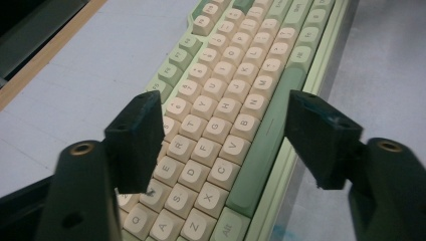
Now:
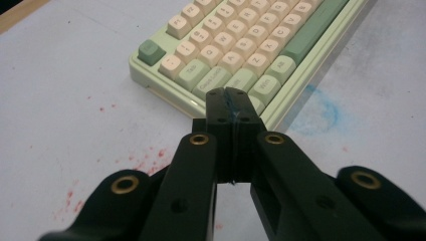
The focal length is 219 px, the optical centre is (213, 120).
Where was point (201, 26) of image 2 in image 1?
hidden
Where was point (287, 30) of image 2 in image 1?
[230, 165]
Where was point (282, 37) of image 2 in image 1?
[225, 179]
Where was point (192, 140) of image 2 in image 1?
on the gripper
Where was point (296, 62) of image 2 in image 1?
[249, 215]
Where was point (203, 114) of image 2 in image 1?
out of view
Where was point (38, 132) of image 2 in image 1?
out of view
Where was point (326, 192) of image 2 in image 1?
on the gripper
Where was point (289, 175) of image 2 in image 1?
on the gripper
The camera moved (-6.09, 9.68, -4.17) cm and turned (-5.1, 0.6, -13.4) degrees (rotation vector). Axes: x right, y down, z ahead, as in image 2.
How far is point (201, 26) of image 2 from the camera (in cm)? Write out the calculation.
Match in image 1: hidden, so can't triangulate
Estimated depth ~ 20.5 cm
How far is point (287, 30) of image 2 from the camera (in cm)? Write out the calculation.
Match in image 1: (230, 165)
Lens distortion: small
Without the rotation = (230, 165) rotated by (5.1, -0.6, 13.4) degrees = (219, 148)
Disparity in y = 148 - 30 = 118 px
Pixels from centre = 148 - 120 = 28 px
Depth = (focal length * move down - pixels from centre * move ahead) / disparity = (219 * 9.68 - 28 * (-4.17)) / 118 = (2119.92 - (-116.76)) / 118 = 2236.68 / 118 = 19.0 cm
